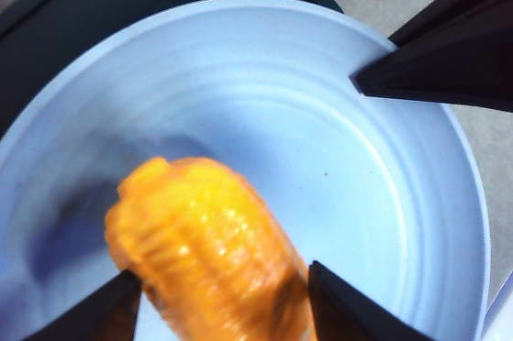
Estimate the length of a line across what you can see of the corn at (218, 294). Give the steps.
True size ≈ 4.3 cm
Endpoints: (173, 330), (288, 239)
Apparent size = sqrt((288 - 173)^2 + (330 - 239)^2) = 147 px
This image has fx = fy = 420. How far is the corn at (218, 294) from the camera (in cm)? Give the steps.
Distance from the camera = focal length * true size / apparent size = 420 * 4.3 / 147 = 12.3 cm
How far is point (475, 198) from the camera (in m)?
0.175
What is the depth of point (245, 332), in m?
0.114
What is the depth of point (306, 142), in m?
0.194
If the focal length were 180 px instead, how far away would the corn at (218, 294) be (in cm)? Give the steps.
Distance from the camera = focal length * true size / apparent size = 180 * 4.3 / 147 = 5.3 cm
